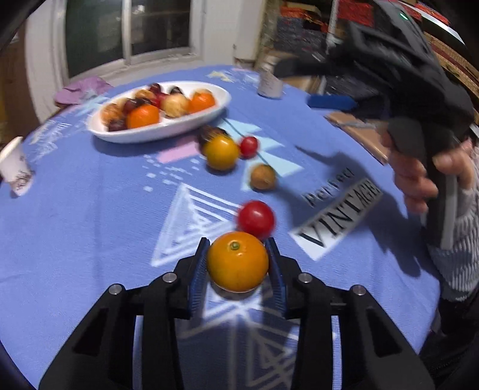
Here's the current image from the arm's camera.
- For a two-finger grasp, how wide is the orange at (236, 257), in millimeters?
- Close to 35 mm.
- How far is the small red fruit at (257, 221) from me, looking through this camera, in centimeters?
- I'd estimate 13.4 cm.
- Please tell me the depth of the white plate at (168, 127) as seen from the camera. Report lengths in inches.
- It's roughly 7.9 in from the lens.
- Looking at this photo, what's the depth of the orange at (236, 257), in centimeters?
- 9.2 cm from the camera.
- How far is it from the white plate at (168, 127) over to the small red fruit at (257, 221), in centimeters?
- Roughly 15.6 cm in a straight line.
